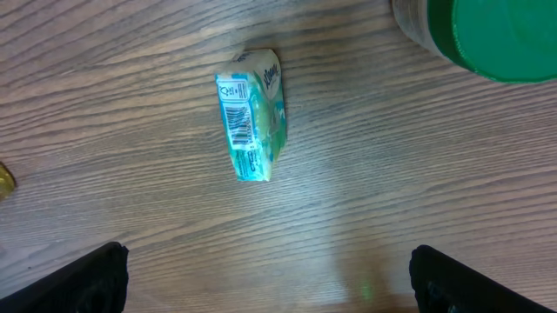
Q: Check the distance from my fingertips to the small teal tissue pack at (252, 116).
A: About 8.6 centimetres.
Q: What is the up/down distance the TCP must travel in the tool frame to align with the green-lidded container at (487, 35)?
A: Up: 6.9 centimetres.
Q: Determine the axial distance between the fingertips and the green-lidded container at (487, 35).
A: About 3.8 centimetres.
Q: Is the target, the green-lidded container at (487, 35), left or right of where the fingers are?
A: Right.
